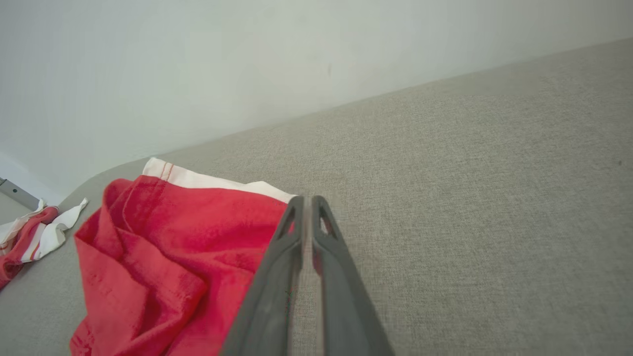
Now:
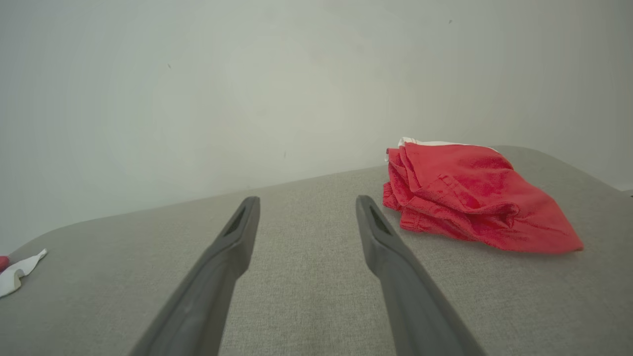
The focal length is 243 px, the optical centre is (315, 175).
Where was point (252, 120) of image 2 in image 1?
[284, 23]
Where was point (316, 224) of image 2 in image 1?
[393, 164]
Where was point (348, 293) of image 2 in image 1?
[469, 281]
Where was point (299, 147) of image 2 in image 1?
[348, 56]
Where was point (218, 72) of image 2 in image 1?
out of view
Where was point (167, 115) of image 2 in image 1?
[179, 30]
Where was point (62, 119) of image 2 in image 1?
[70, 52]
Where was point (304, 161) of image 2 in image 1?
[354, 77]
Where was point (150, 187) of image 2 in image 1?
[181, 122]
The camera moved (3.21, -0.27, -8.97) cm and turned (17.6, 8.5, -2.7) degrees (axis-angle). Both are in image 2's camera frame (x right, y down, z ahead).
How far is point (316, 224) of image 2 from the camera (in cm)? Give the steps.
In image 1: (393, 164)
Lens distortion: small
With the camera's turn undone = (393, 164) rotated by (-17.6, -8.5, 2.7) degrees = (355, 242)
Disparity in x = 355 - 316 = 39 px
Pixels from centre = 355 - 315 = 40 px
Depth = (focal length * move right - pixels from centre * move ahead) / disparity = (243 * 3.21 - 40 * (-8.97)) / 39 = (780.03 - (-358.8)) / 39 = 1138.83 / 39 = 29.2 cm
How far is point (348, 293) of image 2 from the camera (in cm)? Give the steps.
In image 1: (469, 281)
Lens distortion: small
With the camera's turn undone = (469, 281) rotated by (-17.6, -8.5, 2.7) degrees = (440, 380)
Disparity in x = 440 - 348 = 92 px
Pixels from centre = 440 - 315 = 125 px
Depth = (focal length * move right - pixels from centre * move ahead) / disparity = (243 * 3.21 - 125 * (-8.97)) / 92 = (780.03 - (-1121.25)) / 92 = 1901.28 / 92 = 20.7 cm
